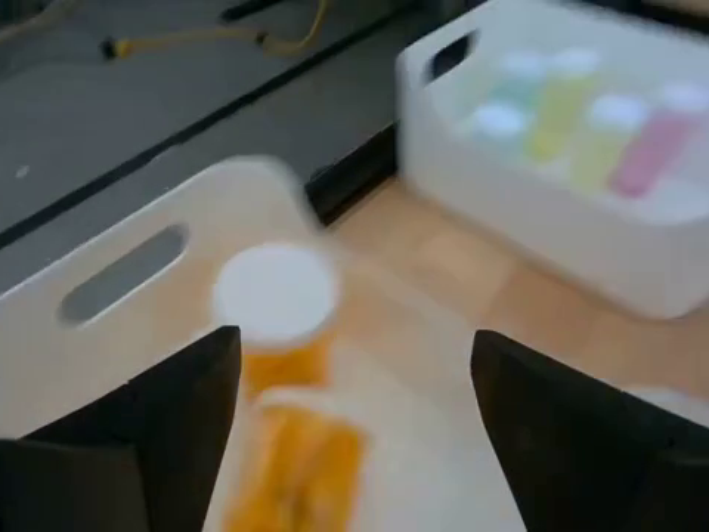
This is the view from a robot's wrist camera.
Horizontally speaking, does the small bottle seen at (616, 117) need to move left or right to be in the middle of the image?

left

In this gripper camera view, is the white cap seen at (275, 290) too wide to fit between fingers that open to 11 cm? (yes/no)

no

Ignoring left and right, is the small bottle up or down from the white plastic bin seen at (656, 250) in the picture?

up

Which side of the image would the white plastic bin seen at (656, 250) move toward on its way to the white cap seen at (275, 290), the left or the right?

left

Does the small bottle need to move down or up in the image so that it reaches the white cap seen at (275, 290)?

down

